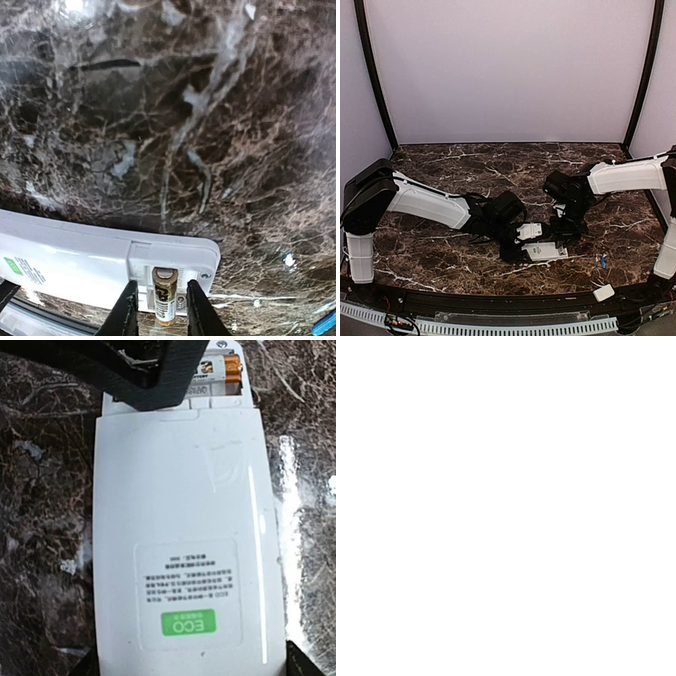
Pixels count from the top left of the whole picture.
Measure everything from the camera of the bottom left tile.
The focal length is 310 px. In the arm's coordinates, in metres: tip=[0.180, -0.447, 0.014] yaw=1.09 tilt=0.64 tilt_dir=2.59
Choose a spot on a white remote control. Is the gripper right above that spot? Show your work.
White remote control: pixel (182, 549)
Going straight down, the gripper lands at: (194, 659)
Gap right in the picture: about -0.004 m
Gap up in the picture: about 0.036 m
Picture right, in the arm's axes = (cos(yaw), sin(yaw)) = (cos(1.09), sin(1.09)) = (0.462, 0.887)
Picture up, in the arm's axes = (-sin(yaw), cos(yaw)) = (-0.887, 0.462)
Move = gap right * picture right + gap up * picture up = -0.004 * (0.462, 0.887) + 0.036 * (-0.887, 0.462) = (-0.034, 0.013) m
Goal = tip + move = (0.180, -0.447) + (-0.034, 0.013) = (0.146, -0.434) m
Length of the move = sqrt((-0.034)^2 + 0.013^2) = 0.036 m
Lined up (within 0.02 m)? 0.036 >= 0.02, so no
